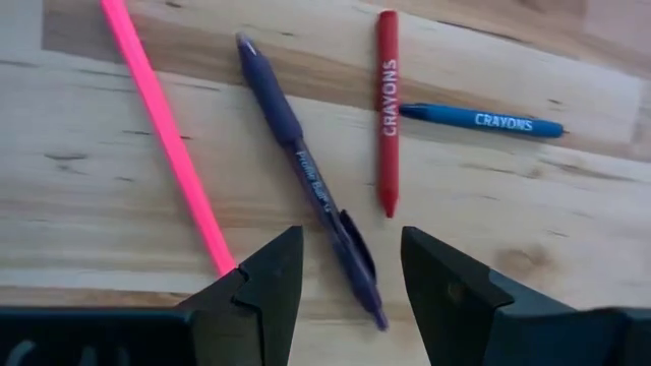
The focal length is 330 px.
When the blue crayon seen at (483, 121) is dragged toward the photo's centre, which side of it leads, left or right?
1. left
2. right
=> 1. left
In the camera's view, which direction should the gripper travel to reach the blue crayon seen at (483, 121), right or left?
1. left
2. right
=> 2. right
